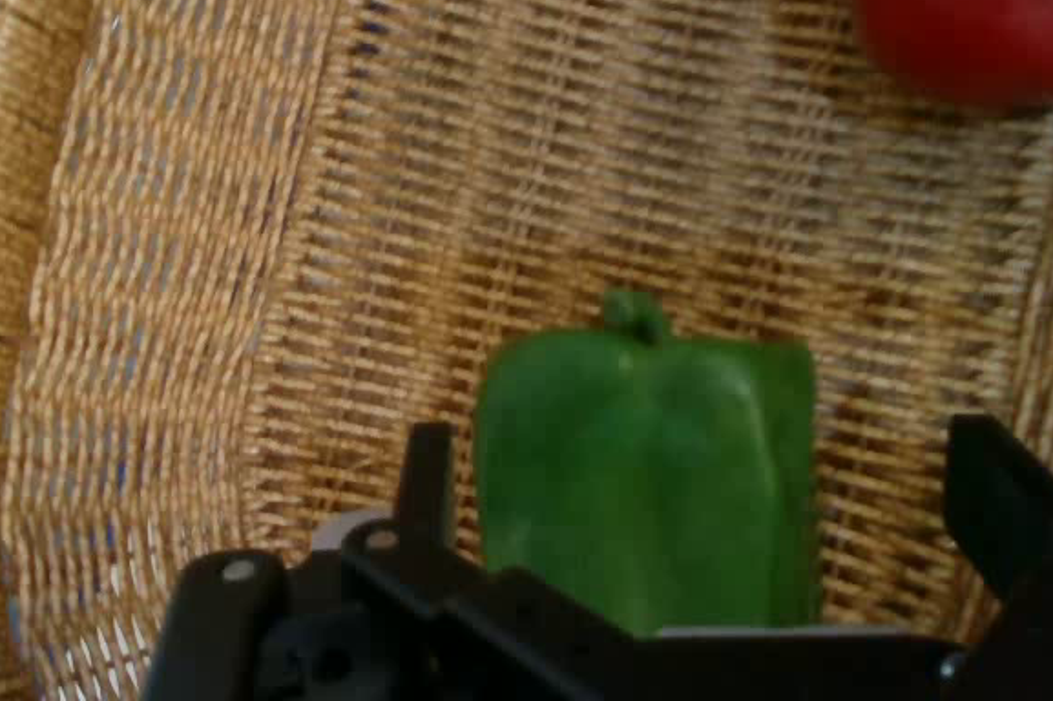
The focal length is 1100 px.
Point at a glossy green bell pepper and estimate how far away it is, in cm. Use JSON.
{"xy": [643, 455], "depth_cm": 20.4}
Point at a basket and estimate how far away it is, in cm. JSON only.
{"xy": [338, 108], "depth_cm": 28.5}
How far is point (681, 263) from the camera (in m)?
0.265
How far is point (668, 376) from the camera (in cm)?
20.3
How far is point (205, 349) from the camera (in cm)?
27.8
